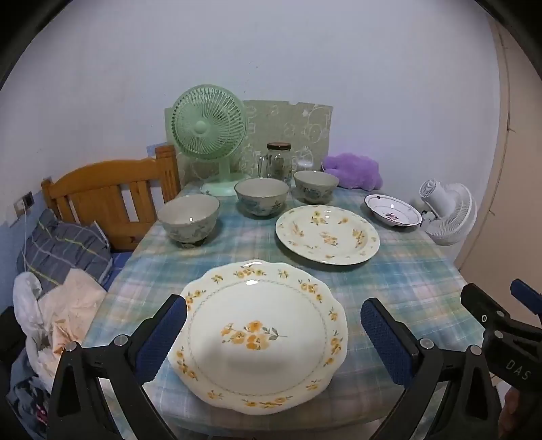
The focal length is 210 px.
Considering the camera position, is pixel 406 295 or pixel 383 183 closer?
pixel 406 295

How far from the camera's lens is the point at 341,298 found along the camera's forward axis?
0.955 ft

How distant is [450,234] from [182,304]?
0.860 metres

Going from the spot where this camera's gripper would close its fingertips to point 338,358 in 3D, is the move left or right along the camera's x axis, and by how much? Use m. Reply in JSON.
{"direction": "right", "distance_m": 0.068}

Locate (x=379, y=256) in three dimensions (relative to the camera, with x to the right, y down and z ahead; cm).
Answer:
(21.0, 4.1, 37.3)

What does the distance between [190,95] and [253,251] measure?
40.8 centimetres

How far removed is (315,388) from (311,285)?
142mm

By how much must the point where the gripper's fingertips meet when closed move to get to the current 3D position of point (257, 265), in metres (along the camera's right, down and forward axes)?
(-0.022, 0.009, 0.171)

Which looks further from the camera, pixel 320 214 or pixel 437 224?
pixel 437 224

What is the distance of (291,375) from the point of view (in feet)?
0.605

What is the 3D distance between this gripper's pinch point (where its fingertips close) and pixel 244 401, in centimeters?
12.5

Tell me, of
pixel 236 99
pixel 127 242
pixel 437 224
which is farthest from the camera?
pixel 127 242

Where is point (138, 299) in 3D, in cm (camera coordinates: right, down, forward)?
(-21.1, 10.0, 26.6)

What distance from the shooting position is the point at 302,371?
0.187 m

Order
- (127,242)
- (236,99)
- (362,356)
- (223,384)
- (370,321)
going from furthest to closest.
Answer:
(127,242) > (236,99) > (362,356) > (223,384) > (370,321)

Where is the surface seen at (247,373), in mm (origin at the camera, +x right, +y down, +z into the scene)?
(-28, 149, 189)

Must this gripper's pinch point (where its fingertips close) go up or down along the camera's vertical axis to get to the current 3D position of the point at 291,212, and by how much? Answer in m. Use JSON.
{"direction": "up", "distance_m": 0.085}

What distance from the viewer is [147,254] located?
355mm

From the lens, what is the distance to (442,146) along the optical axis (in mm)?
645

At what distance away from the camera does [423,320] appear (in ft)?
0.796

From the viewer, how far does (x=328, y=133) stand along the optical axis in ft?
2.143

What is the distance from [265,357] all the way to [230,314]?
0.076 m

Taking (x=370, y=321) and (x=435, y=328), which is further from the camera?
(x=435, y=328)

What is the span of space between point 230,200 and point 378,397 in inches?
21.25

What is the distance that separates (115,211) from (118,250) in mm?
239

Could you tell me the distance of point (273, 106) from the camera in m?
0.598

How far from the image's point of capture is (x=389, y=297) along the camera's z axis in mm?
288
